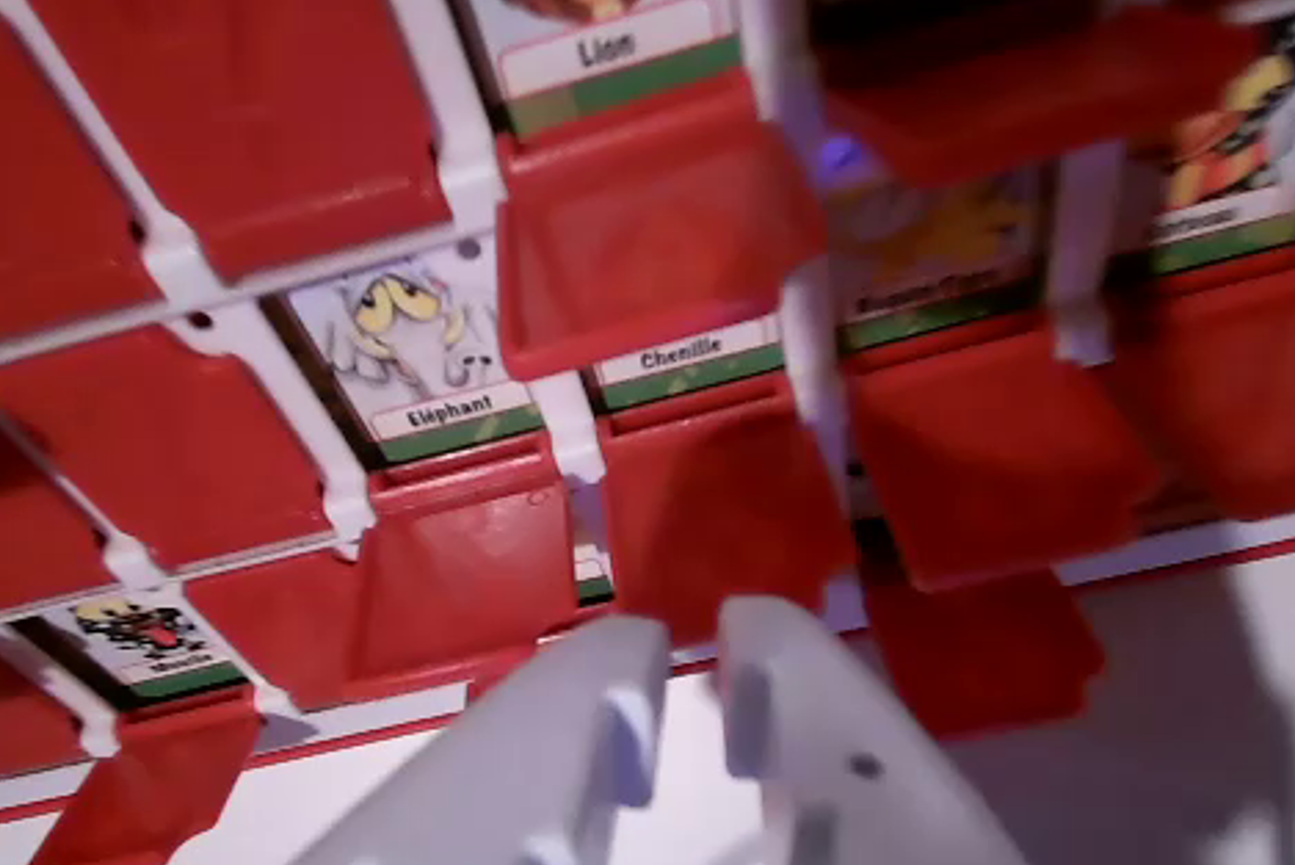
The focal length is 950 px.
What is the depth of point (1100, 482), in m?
0.100
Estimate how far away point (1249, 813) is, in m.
0.162
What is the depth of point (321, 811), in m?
0.178
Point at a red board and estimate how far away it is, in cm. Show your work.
Pixel: (230, 31)
Edges: (99, 106), (384, 0)
Size in the image = √((384 - 99)² + (106 - 0)²) = 304 px
Actual size ≈ 2.7 cm
Distance = focal length × actual size / size in the image = 950 × 2.7 / 304 = 8.4 cm
